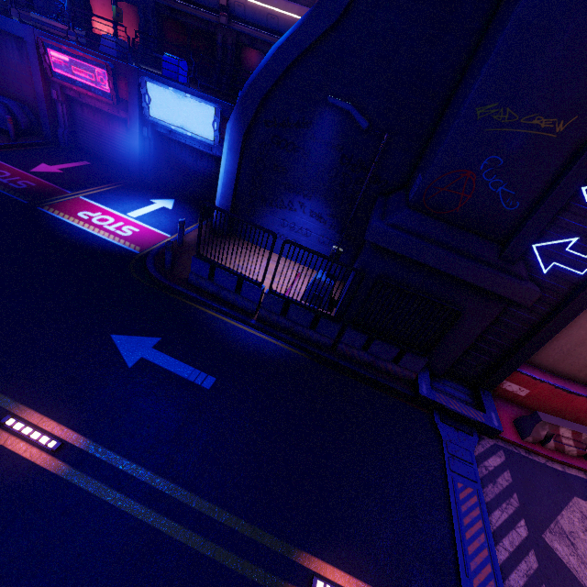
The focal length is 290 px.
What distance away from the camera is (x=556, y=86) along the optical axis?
581 cm

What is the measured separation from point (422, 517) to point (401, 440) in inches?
65.0

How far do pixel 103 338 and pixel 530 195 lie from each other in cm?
1086

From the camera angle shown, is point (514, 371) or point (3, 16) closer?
point (514, 371)

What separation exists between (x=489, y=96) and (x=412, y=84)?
3.36 metres

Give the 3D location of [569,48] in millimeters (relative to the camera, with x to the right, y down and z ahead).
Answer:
(5176, -4607, 5512)

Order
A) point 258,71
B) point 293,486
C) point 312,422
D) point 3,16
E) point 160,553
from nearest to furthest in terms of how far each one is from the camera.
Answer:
point 160,553
point 293,486
point 312,422
point 258,71
point 3,16

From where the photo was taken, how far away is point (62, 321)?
24.5ft

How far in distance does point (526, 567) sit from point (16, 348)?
11.9m

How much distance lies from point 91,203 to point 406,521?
49.3ft

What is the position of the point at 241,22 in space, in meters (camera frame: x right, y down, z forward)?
(-2.68, -14.01, 15.17)

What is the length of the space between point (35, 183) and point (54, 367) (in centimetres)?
996

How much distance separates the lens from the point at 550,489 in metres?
7.75

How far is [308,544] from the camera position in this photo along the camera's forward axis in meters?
5.32

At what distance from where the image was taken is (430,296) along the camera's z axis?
8.29 m

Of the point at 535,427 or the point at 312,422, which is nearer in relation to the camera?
the point at 312,422

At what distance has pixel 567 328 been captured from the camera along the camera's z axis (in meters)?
8.66

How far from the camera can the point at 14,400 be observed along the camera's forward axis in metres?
5.76

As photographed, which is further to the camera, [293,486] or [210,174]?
[210,174]

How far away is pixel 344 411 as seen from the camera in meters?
7.79

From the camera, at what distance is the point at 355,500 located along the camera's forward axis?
20.1 ft

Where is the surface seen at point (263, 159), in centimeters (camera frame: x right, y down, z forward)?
(-113, -509, 1112)

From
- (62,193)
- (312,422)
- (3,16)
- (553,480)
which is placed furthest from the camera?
(3,16)
